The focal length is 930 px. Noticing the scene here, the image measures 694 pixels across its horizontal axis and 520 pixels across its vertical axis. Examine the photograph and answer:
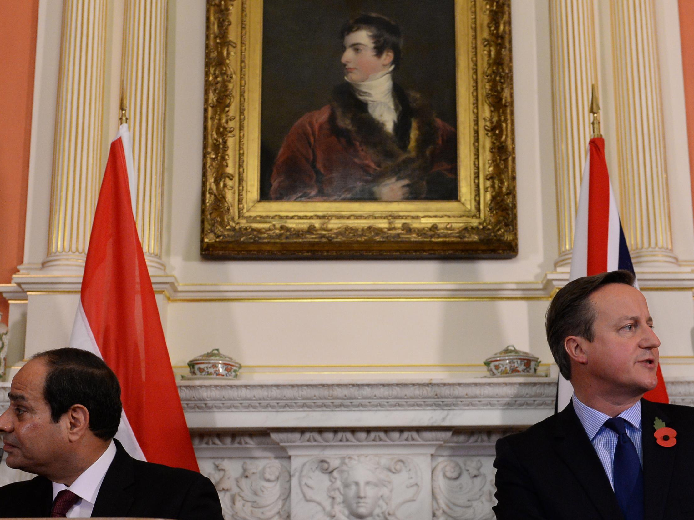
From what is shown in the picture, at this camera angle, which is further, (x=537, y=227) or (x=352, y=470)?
(x=537, y=227)

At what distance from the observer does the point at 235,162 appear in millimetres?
4683

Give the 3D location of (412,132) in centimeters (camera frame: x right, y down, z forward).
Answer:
(33, -64, 468)

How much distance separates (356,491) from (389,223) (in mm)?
1369

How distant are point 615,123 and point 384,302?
58.4 inches

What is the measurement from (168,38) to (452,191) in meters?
1.70

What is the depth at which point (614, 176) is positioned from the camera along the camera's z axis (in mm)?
4589

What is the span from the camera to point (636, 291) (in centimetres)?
291

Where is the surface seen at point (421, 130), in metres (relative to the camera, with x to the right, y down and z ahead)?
(0.38, -0.65, 4.69)

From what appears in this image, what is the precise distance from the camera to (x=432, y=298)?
4.49 metres

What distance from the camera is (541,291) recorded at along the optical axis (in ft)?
14.6

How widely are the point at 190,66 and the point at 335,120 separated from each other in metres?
0.83

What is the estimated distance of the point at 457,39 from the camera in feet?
15.7

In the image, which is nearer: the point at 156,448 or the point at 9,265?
the point at 156,448

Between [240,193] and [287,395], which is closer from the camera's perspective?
[287,395]

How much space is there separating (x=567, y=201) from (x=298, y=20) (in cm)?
166

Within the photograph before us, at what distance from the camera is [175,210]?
4697 millimetres

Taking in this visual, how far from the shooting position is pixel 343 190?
15.2 ft

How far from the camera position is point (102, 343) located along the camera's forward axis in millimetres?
3798

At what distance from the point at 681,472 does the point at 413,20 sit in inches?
114

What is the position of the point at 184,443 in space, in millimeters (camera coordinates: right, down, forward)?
(-641, 726, 3684)
